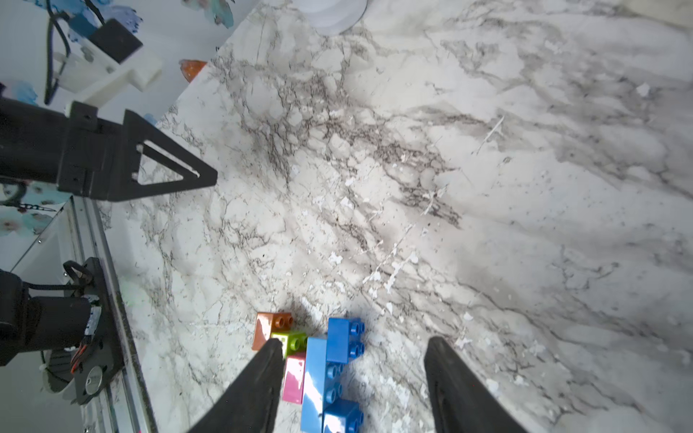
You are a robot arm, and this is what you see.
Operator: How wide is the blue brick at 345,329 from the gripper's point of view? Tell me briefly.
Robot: I'd put it at 0.030 meters.
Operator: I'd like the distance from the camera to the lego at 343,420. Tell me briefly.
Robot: Around 0.185 meters.
